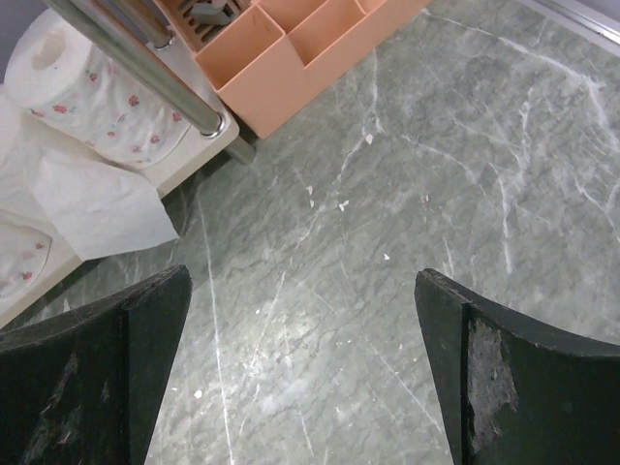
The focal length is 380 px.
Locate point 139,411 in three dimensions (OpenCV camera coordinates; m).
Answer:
(-0.049, 0.050, 0.105)

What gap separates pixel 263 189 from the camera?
0.408 m

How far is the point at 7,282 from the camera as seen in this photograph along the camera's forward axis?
38.4cm

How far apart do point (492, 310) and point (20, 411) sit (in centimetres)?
10.2

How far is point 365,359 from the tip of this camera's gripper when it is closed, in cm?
19.6

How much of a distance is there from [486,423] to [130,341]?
3.62 inches

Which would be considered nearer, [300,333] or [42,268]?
[300,333]

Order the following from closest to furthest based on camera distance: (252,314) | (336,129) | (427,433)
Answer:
1. (427,433)
2. (252,314)
3. (336,129)

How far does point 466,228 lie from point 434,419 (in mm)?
153

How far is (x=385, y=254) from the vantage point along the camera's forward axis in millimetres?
338

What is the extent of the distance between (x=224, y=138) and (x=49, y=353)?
0.324 metres

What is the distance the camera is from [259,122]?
1.327ft

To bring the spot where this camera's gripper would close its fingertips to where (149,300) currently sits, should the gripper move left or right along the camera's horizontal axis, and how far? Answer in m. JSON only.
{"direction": "left", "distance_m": 0.046}

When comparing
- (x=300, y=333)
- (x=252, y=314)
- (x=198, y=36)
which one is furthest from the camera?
(x=198, y=36)

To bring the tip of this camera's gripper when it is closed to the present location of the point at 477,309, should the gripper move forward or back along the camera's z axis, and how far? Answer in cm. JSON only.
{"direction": "back", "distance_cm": 5.1}

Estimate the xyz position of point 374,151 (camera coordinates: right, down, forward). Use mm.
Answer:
(56, -76, 373)

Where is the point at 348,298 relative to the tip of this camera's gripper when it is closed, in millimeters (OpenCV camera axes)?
(30, 44, 189)

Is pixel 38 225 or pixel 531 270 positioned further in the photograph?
pixel 38 225

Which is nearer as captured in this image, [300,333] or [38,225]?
[300,333]

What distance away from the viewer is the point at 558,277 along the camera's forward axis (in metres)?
0.284

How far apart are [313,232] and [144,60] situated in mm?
200

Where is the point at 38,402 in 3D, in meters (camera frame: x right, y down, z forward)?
(-0.048, 0.030, 0.065)

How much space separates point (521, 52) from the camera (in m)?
0.347

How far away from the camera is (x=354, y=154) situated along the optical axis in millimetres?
380

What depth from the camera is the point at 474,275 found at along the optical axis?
306 mm

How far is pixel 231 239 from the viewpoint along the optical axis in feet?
1.325

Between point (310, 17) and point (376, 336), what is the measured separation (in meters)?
0.308
